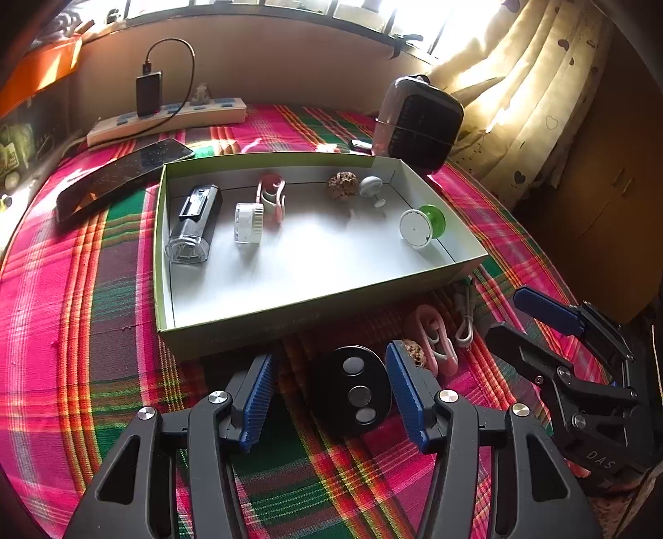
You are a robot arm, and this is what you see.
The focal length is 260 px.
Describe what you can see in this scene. A shallow open box holding a few small objects sits on a surface covered with a plaid cloth, with black gripper jaws in the foreground. Around it are a phone, a power strip with a charger plugged in, and some coiled cables. A window and a curtain are in the background.
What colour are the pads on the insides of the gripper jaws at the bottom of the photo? The pads are blue.
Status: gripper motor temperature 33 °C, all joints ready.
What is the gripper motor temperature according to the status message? The gripper motor temperature is 33 °C.
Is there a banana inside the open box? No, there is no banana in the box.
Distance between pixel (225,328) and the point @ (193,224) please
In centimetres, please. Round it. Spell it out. Eight centimetres.
